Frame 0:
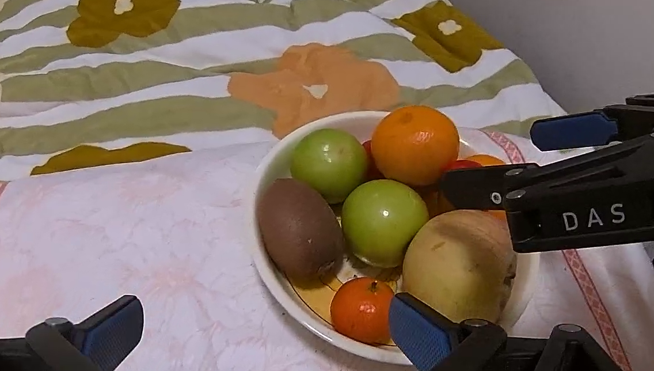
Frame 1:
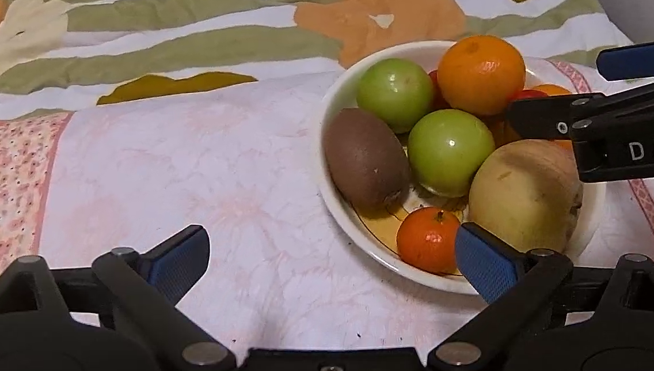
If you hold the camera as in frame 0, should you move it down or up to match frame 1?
down
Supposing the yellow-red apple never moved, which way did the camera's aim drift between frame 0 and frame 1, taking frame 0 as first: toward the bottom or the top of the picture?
the bottom
